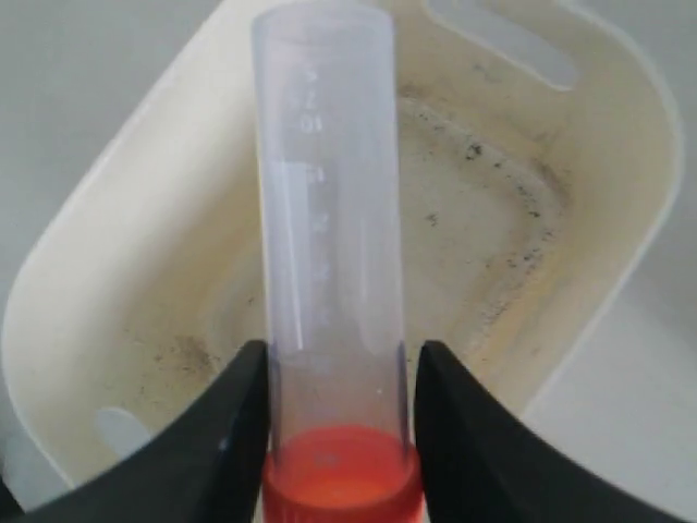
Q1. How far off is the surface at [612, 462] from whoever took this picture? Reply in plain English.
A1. Along the camera's viewing axis, the surface at [612, 462] is 28.0 centimeters out.

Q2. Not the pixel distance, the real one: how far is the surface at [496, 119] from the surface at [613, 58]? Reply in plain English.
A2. As the crow flies, the surface at [496, 119] to the surface at [613, 58] is 11.0 centimeters.

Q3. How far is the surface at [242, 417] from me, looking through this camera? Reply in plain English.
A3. Seen from the camera, the surface at [242, 417] lies at a depth of 8.8 centimeters.

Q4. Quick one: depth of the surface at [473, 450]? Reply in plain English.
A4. The picture puts the surface at [473, 450] at a depth of 7.8 centimeters.

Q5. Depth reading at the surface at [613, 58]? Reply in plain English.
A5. From the viewpoint of this photo, the surface at [613, 58] is 18.3 centimeters away.

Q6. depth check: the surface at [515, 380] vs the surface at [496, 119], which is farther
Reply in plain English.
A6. Of the pair the surface at [515, 380] and the surface at [496, 119], the one farther out is the surface at [496, 119].

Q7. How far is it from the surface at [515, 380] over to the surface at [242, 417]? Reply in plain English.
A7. Straight-line distance, the surface at [515, 380] to the surface at [242, 417]: 12.9 centimeters.

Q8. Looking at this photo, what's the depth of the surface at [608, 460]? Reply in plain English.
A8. The surface at [608, 460] has a depth from the camera of 28.1 centimeters.

